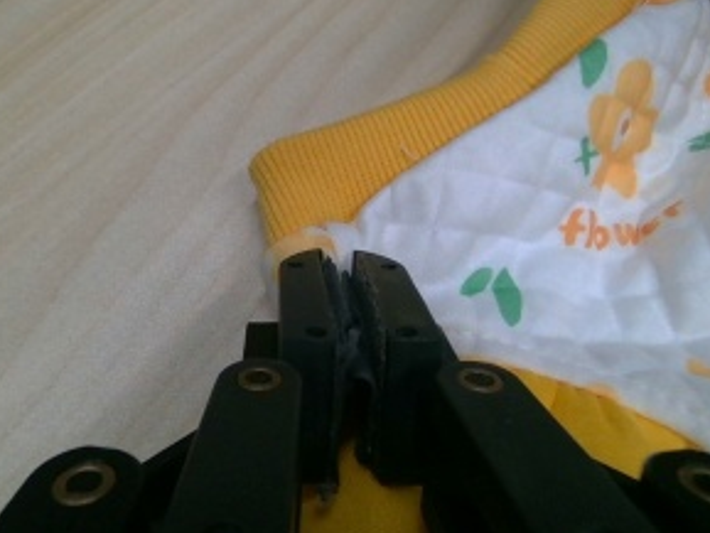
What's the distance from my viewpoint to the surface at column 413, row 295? Roughly 8.7 cm from the viewpoint.
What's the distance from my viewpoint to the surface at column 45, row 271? Roughly 11.6 cm from the viewpoint.
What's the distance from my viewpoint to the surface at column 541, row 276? Roughly 10.2 cm from the viewpoint.
